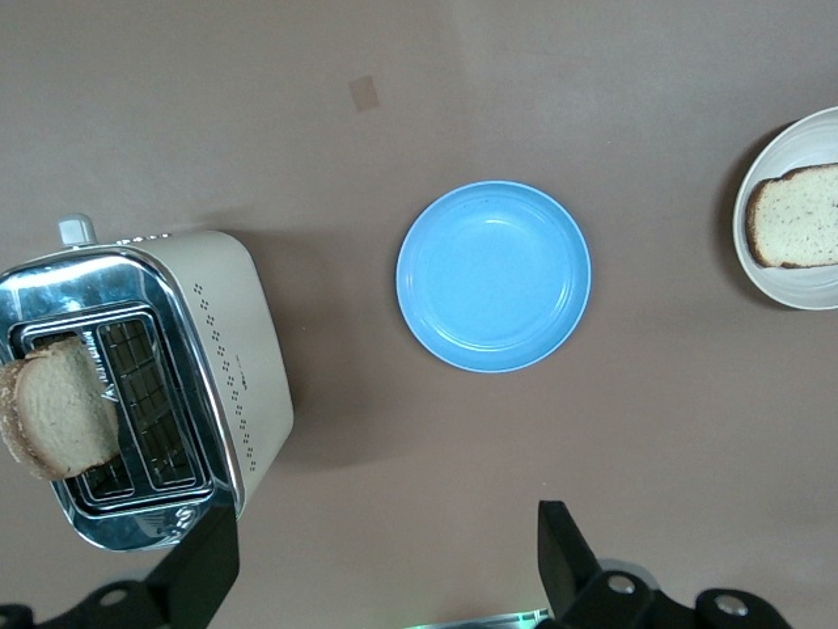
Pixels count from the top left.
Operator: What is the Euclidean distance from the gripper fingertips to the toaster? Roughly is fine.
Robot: 11 in.
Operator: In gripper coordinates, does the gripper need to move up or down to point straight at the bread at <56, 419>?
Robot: Down.
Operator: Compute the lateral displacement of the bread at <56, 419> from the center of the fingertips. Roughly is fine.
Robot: 10 in left.
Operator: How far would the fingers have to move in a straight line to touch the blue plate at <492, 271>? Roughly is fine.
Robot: 16 in.
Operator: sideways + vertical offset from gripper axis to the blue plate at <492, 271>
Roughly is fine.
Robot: 3 in right and 3 in up.
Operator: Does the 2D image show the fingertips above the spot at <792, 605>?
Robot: Yes.
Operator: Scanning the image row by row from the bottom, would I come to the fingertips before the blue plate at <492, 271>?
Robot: Yes.
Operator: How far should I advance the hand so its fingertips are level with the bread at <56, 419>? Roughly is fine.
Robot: 8 in.
